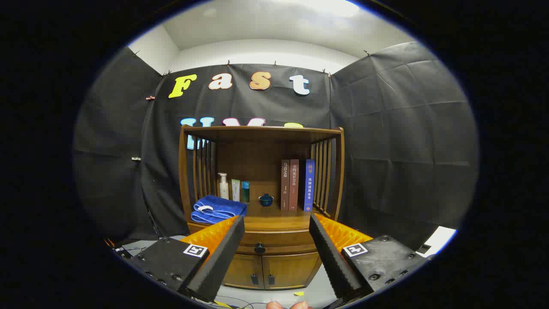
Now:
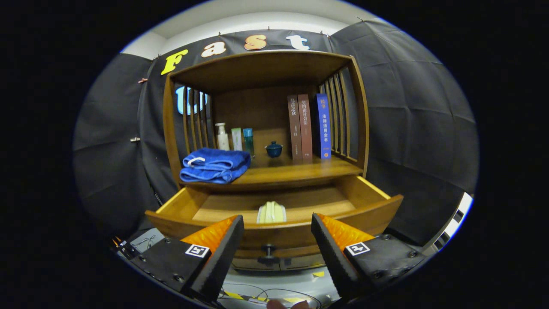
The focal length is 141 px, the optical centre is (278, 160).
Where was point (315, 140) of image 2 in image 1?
[300, 197]
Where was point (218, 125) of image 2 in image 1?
[220, 175]
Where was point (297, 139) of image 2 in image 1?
[286, 196]
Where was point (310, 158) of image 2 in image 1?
[294, 211]
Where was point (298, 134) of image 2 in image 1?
[287, 192]
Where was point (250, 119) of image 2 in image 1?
[248, 170]
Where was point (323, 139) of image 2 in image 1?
[307, 197]
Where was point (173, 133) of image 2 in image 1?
[186, 183]
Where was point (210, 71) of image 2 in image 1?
[220, 132]
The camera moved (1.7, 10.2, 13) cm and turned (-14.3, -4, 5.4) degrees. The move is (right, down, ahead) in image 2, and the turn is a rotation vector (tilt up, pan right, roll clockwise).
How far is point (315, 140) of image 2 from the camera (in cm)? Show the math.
Match in image 1: (300, 197)
Lens distortion: too large to triangulate
Estimated depth ~ 52.4 cm
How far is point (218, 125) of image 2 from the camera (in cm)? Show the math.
Match in image 1: (220, 175)
Lens distortion: too large to triangulate
Estimated depth ~ 51.1 cm
